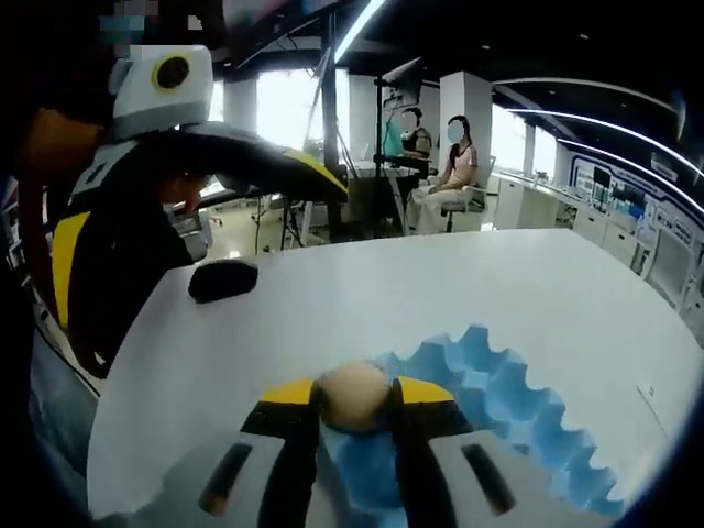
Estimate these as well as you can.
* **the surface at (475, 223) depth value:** 264 centimeters.
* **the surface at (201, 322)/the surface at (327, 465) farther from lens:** The surface at (201, 322).
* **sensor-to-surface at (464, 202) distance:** 164 centimeters.
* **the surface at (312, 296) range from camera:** 26 centimeters.
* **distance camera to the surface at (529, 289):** 26 centimeters.
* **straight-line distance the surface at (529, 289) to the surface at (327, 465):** 32 centimeters.
